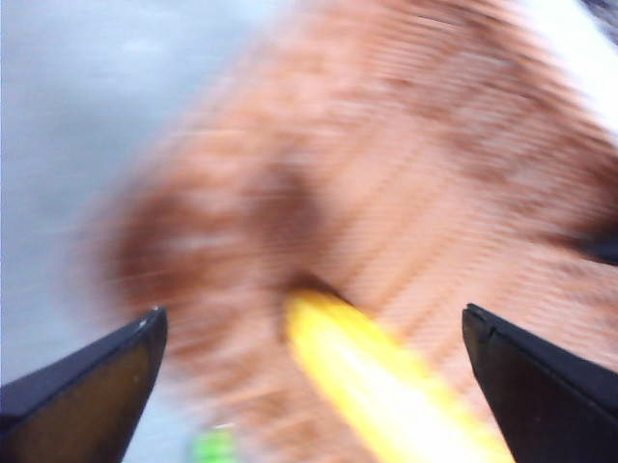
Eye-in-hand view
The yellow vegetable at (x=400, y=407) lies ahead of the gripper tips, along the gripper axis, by 6.9 centimetres.
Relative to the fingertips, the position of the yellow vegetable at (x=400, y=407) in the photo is lower.
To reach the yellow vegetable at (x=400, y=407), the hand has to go right.
